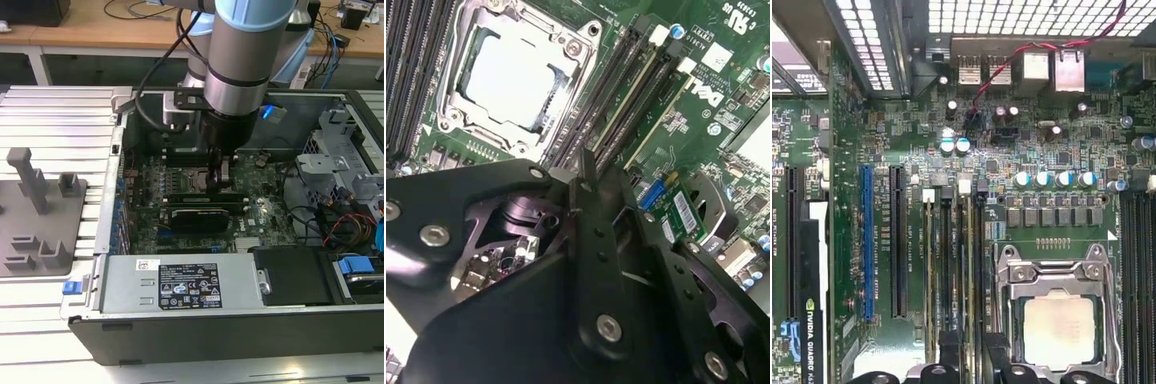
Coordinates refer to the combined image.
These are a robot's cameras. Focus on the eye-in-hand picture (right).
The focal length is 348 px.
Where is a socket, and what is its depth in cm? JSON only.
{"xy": [1057, 329], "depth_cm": 20.8}
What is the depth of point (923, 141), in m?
0.214
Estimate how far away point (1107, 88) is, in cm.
22.1
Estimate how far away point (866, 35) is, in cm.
14.2
